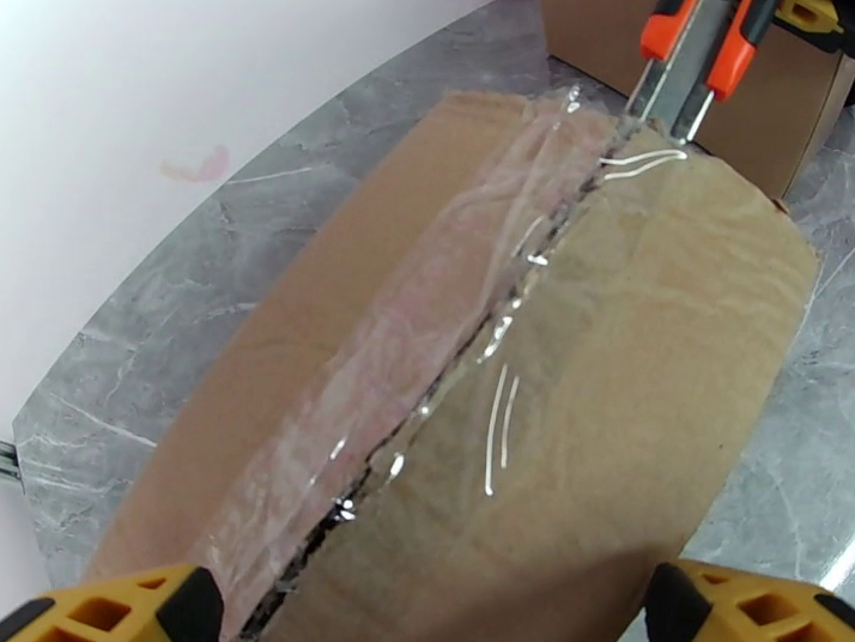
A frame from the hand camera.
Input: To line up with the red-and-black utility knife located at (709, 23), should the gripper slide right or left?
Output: right
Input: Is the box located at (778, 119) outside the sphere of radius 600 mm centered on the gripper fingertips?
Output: no
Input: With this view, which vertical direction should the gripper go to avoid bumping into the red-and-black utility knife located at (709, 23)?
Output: down
